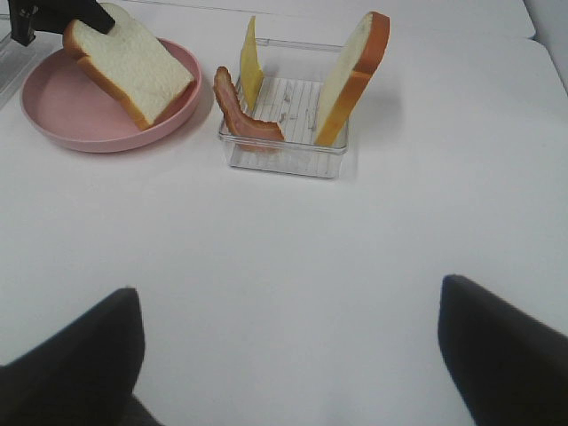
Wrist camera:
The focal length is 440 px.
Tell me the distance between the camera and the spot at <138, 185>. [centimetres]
46

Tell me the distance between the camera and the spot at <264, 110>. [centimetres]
55

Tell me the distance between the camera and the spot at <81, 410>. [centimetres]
9

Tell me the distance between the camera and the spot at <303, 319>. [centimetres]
37

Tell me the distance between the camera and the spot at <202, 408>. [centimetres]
33

